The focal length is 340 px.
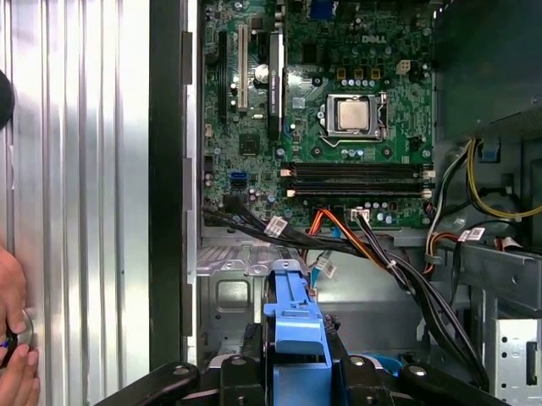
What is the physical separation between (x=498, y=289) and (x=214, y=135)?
0.950ft

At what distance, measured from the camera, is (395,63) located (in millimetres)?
357

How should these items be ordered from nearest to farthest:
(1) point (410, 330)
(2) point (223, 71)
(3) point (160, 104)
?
(3) point (160, 104)
(2) point (223, 71)
(1) point (410, 330)

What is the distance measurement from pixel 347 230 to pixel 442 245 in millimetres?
103

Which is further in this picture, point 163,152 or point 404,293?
point 404,293

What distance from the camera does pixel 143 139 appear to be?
1.210ft

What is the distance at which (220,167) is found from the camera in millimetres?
351

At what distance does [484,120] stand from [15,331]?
0.495 meters

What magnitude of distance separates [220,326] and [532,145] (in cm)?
39.2

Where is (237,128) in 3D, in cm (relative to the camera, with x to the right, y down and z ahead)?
(-3.5, -8.2, 35.2)

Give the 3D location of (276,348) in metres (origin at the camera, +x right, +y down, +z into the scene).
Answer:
(0.002, 0.050, 0.117)

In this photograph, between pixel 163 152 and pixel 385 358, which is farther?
pixel 385 358

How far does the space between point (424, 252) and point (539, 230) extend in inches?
4.58

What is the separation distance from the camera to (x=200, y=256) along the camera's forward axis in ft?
0.919

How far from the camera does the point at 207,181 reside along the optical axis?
0.348 m

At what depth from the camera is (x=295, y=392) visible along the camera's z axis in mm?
112

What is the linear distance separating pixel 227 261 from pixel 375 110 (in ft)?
0.770

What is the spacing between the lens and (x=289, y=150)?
35.4cm

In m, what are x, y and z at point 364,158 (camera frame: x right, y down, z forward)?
(0.099, -0.051, 0.356)

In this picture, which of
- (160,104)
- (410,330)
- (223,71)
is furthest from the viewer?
(410,330)

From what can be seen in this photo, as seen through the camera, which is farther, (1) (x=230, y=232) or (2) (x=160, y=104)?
(1) (x=230, y=232)

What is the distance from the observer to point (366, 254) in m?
0.303

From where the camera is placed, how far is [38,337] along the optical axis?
36.7 cm
